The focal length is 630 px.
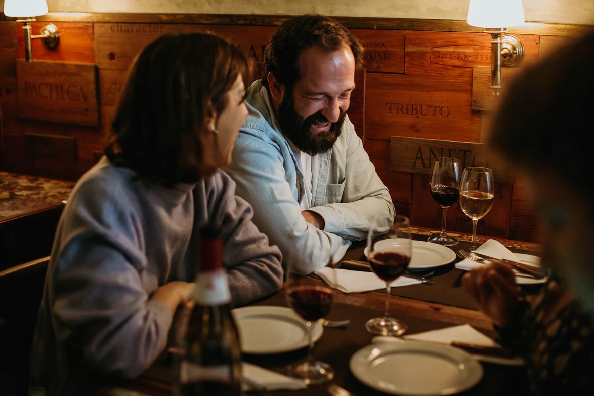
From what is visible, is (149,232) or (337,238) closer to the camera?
(149,232)

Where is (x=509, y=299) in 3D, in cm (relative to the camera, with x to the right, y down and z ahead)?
(46, 22, 137)

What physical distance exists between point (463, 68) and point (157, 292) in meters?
1.80

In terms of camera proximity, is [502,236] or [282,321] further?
[502,236]

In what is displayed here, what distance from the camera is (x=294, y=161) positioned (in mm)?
2257

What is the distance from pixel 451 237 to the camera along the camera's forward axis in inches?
84.4

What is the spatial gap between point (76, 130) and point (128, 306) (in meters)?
2.78

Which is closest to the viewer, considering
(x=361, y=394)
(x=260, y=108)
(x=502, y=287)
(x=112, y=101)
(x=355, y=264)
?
(x=361, y=394)

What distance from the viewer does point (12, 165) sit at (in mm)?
4047

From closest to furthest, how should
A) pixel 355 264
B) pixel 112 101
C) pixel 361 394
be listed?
pixel 361 394
pixel 355 264
pixel 112 101

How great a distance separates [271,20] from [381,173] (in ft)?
3.02

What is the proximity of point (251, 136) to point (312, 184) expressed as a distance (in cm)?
42

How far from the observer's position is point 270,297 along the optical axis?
1.60 metres

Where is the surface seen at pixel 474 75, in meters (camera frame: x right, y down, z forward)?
(0.76, -0.52, 2.71)

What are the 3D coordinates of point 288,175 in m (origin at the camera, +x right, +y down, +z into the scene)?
(-0.03, -0.08, 2.25)

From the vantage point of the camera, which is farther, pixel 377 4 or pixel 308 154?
pixel 377 4

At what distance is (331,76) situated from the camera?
2.23 meters

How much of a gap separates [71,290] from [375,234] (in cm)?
70

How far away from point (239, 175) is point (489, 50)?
50.4 inches

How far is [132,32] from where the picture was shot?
11.3 ft

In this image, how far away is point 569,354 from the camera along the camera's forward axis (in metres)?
1.05

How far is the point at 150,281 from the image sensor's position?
1536 millimetres

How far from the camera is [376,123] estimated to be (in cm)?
300
